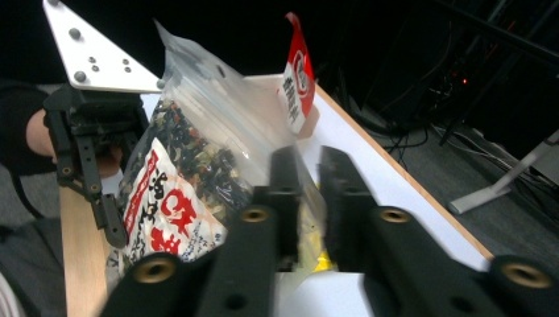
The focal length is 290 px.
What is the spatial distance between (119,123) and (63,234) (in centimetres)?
23.0

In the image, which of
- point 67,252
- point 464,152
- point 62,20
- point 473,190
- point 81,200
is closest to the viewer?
point 62,20

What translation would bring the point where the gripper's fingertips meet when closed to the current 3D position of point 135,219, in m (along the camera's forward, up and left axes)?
(0.072, -0.033, 0.102)

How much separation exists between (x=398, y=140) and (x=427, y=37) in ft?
2.069

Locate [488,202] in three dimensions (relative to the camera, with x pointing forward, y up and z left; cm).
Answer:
(152.2, -23.9, -112.1)

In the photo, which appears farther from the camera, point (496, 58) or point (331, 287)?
point (496, 58)

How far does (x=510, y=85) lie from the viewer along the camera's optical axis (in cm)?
175.5

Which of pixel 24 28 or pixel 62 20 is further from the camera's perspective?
pixel 24 28

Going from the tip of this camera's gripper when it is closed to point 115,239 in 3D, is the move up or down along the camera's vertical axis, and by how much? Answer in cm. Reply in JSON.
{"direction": "down", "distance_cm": 5.2}

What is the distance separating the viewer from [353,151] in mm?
584

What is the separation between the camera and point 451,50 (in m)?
1.368

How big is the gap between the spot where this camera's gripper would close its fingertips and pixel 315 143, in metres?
0.470

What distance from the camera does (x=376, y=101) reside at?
5.460ft

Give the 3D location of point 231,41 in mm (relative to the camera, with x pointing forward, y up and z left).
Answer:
(1437, 585, 239)

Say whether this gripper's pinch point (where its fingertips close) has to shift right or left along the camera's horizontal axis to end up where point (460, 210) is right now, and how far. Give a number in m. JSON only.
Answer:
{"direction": "right", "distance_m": 0.886}

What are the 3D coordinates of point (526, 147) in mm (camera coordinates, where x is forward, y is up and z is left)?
(1788, 68, -1558)

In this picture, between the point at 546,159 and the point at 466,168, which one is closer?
the point at 546,159

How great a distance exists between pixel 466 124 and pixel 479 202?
2.620ft

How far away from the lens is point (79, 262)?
1.136 feet

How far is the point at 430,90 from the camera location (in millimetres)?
1692

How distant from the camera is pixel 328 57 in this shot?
1659mm

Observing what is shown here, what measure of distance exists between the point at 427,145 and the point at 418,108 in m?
0.266

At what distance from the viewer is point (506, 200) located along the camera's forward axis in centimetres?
156.7

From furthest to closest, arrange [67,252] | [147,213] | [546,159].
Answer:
[546,159] > [67,252] > [147,213]

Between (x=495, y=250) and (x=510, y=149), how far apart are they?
0.918 metres

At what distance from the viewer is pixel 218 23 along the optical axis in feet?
4.428

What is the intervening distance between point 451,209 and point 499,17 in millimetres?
1196
